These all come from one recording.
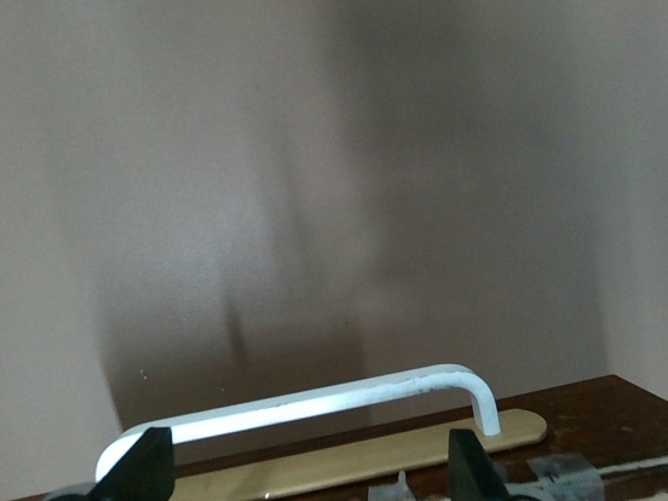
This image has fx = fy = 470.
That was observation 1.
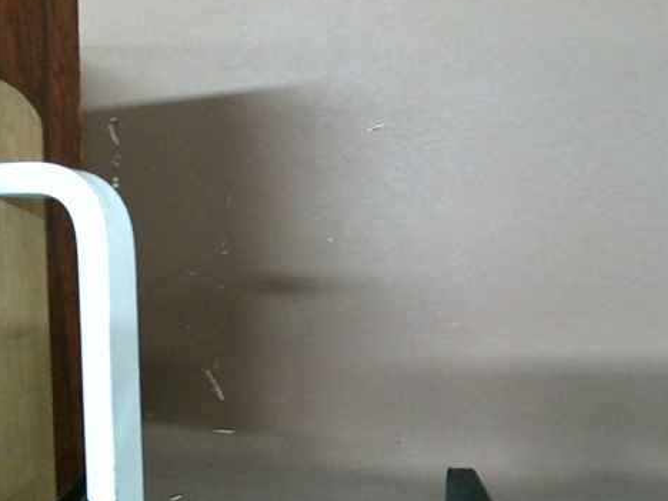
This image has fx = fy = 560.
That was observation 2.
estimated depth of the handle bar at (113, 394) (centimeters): 12
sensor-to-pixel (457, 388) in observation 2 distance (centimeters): 25
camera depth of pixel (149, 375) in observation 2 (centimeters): 29
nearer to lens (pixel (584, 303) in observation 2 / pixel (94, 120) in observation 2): pixel (584, 303) in observation 2
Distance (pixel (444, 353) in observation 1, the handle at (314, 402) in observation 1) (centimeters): 17
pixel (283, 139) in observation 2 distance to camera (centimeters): 27
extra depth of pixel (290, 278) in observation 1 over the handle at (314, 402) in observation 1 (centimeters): 13
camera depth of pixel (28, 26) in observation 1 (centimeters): 30
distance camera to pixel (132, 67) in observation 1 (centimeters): 30
